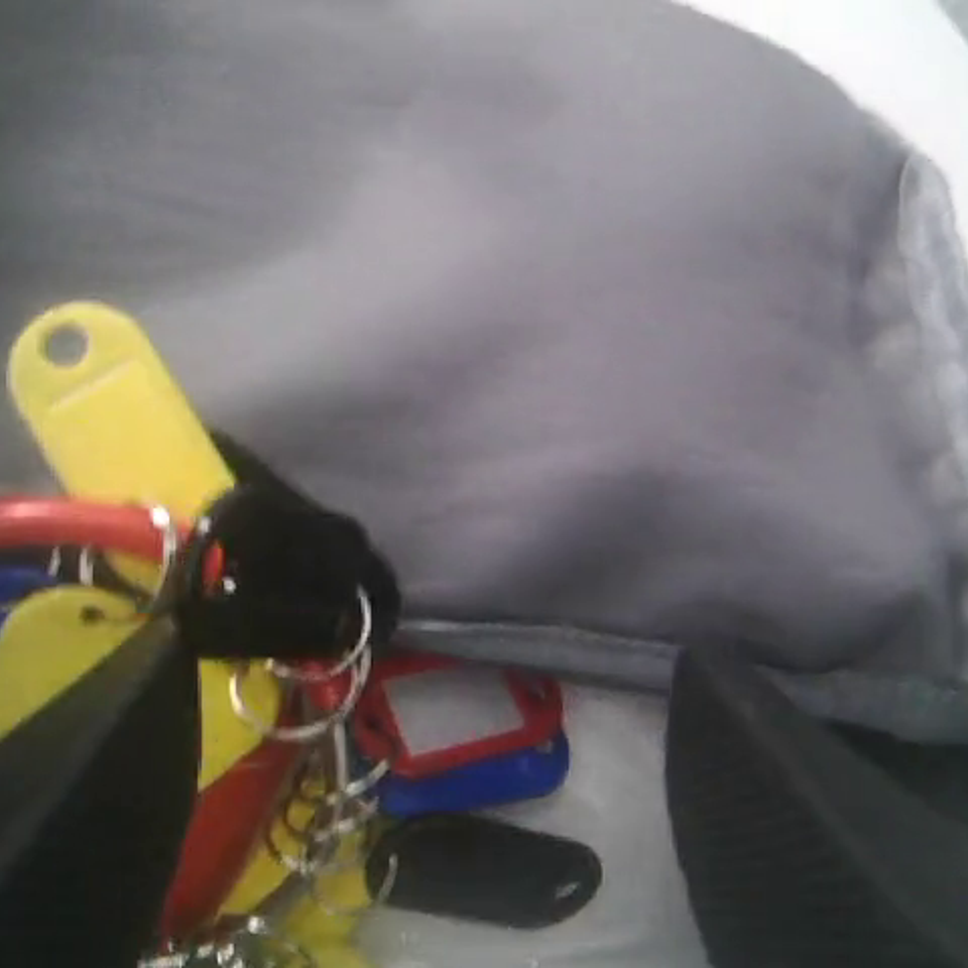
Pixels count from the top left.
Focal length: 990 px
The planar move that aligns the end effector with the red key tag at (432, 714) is 0.0 inches left and 1.7 inches down.
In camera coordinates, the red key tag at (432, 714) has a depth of 7.5 inches.
